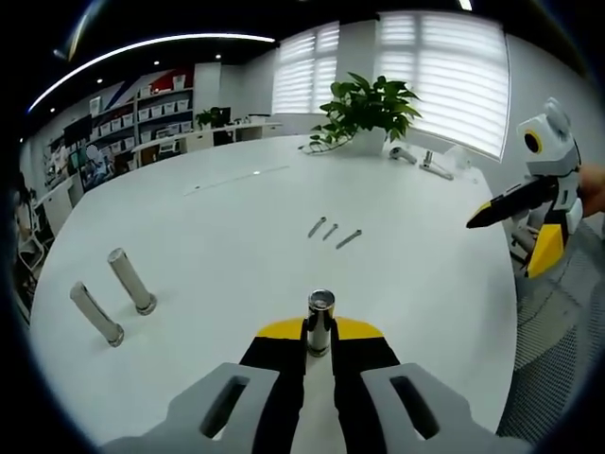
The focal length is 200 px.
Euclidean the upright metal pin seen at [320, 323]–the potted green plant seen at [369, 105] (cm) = 77.3
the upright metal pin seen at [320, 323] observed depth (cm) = 10.5
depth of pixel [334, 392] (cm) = 10.3
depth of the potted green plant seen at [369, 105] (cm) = 63.3
